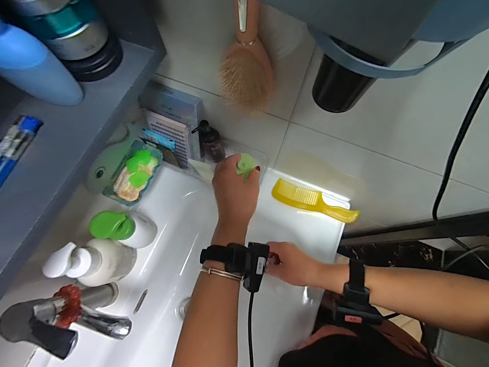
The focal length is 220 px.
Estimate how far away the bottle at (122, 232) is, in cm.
43.8
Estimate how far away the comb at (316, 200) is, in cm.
53.6
